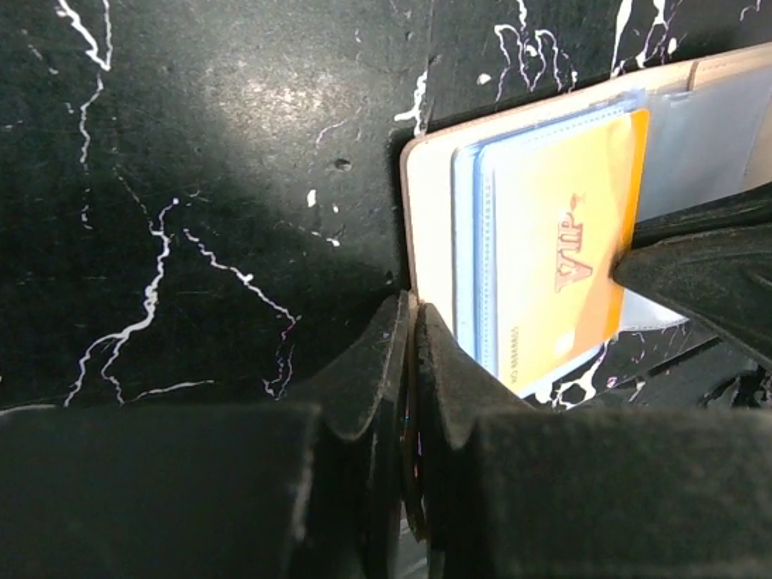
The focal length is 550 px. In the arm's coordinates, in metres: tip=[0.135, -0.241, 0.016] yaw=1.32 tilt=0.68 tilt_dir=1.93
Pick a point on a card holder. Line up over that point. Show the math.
Card holder: pixel (426, 213)
Going straight down, the gripper lands at: (404, 309)
Error right in the image ≈ 0.004 m
Error up in the image ≈ 0.030 m
Image right, in the arm's axes = (cos(yaw), sin(yaw)) = (cos(1.32), sin(1.32)) = (0.248, 0.969)
Image up, in the arm's axes = (-sin(yaw), cos(yaw)) = (-0.969, 0.248)
Move = error right × image right + error up × image up = 0.004 × (0.248, 0.969) + 0.030 × (-0.969, 0.248) = (-0.028, 0.011) m
New position = tip + move = (0.135, -0.241) + (-0.028, 0.011) = (0.107, -0.230) m
Length of the move = √((-0.028)² + 0.011²) = 0.030 m
Lined up before the move (within 0.02 m)? 0.030 ≥ 0.02, so no
